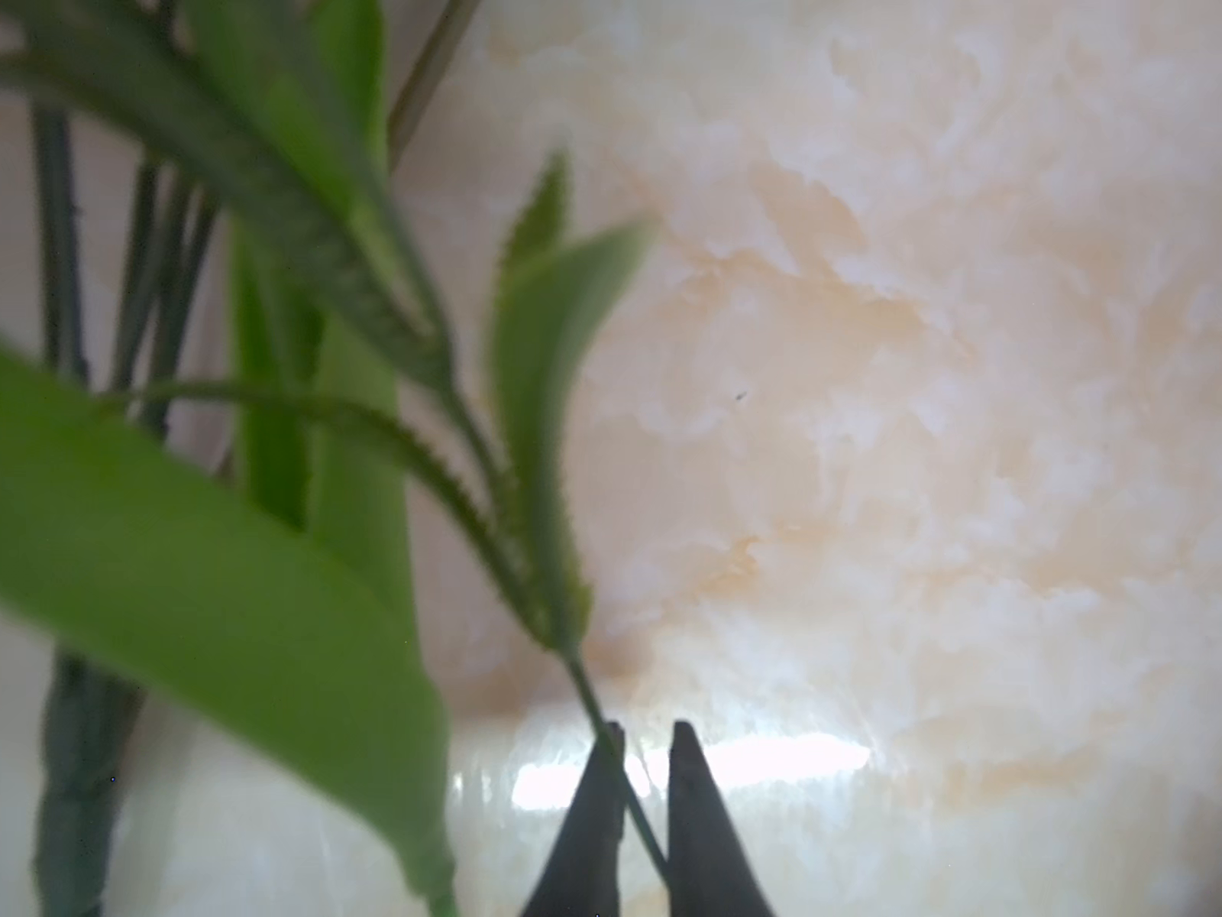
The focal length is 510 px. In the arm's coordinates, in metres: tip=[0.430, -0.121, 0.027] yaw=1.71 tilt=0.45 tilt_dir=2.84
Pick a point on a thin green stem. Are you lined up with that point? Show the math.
Thin green stem: at (586, 688)
Spot straight below the gripper: (621, 705)
Offset right in the picture ≈ -0.008 m
Offset up in the picture ≈ 0.004 m
Picture right, in the arm's axes = (cos(yaw), sin(yaw)) = (cos(1.71), sin(1.71)) = (-0.139, 0.990)
Picture up, in the arm's axes = (-sin(yaw), cos(yaw)) = (-0.990, -0.139)
Move = offset right × picture right + offset up × picture up = -0.008 × (-0.139, 0.990) + 0.004 × (-0.990, -0.139) = (-0.003, -0.008) m
Goal = tip + move = (0.430, -0.121) + (-0.003, -0.008) = (0.427, -0.129) m
Length of the move = √((-0.003)² + (-0.008)²) = 0.009 m
Lined up (within 0.02 m)? 0.009 < 0.02, so yes
